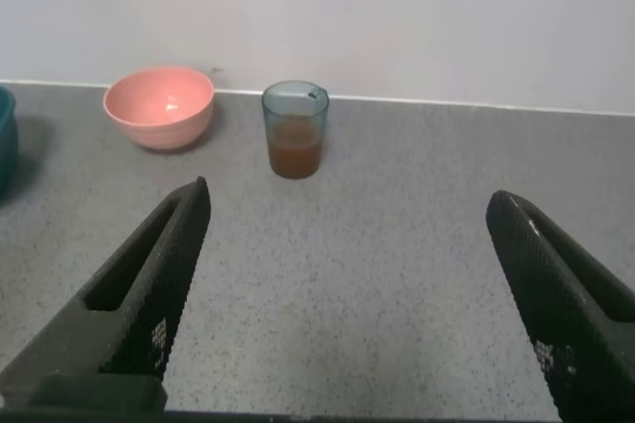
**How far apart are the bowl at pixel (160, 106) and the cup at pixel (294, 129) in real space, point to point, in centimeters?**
Roughly 24.7 centimeters in a straight line.

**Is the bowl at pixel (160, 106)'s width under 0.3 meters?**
Yes

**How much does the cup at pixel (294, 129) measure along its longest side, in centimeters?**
Looks like 13.1 centimeters.

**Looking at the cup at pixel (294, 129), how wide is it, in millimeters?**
75 millimeters, roughly.

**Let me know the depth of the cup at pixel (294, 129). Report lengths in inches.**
Roughly 18.2 inches.

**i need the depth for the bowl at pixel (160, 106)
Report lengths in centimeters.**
Maybe 57.6 centimeters.

